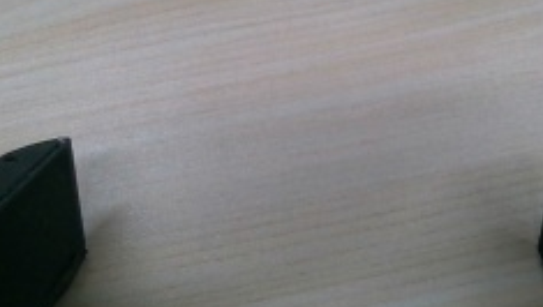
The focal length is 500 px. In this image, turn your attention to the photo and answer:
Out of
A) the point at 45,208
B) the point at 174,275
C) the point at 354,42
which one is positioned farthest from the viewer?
the point at 354,42

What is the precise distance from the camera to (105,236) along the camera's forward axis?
102 mm

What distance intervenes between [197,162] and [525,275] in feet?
0.228

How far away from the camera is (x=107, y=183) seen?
107 mm

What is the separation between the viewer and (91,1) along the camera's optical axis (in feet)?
0.415

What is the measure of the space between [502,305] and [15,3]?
0.132 metres

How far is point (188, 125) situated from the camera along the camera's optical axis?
112 mm

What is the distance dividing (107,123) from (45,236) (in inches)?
1.61

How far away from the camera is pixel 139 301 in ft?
0.319

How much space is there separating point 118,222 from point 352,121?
54 mm

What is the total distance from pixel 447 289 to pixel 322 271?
0.024 meters

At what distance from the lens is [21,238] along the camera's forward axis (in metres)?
0.071

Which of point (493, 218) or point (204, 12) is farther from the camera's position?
point (204, 12)

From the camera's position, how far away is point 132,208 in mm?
104

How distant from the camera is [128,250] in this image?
0.331 ft

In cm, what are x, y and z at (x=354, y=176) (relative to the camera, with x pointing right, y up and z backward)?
(1.8, -0.5, -10.7)

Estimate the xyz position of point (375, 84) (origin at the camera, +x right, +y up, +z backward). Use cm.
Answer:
(2.4, 1.6, -11.6)

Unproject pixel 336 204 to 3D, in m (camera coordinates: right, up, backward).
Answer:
(0.013, -0.010, -0.104)

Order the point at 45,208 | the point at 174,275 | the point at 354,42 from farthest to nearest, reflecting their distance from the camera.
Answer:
the point at 354,42, the point at 174,275, the point at 45,208

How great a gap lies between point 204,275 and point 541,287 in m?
0.065

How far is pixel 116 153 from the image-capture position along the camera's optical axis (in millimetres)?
110

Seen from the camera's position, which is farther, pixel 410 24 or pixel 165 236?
pixel 410 24

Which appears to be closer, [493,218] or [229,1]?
[493,218]
